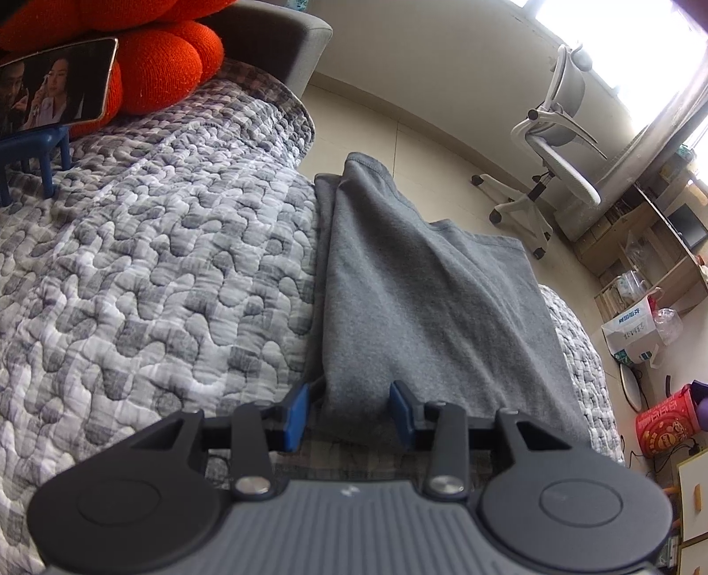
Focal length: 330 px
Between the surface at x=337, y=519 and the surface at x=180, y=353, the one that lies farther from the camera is the surface at x=180, y=353.
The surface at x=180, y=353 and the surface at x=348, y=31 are 200.8 centimeters apart.
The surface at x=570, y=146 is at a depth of 155.0 centimeters.
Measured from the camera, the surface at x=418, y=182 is 136.1 centimeters away.
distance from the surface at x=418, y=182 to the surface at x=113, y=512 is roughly 149.5 centimeters
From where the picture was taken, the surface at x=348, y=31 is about 136.8 centimeters away.
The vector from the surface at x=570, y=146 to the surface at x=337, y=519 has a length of 231.9 centimeters.
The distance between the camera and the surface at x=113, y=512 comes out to 4.3 centimeters.
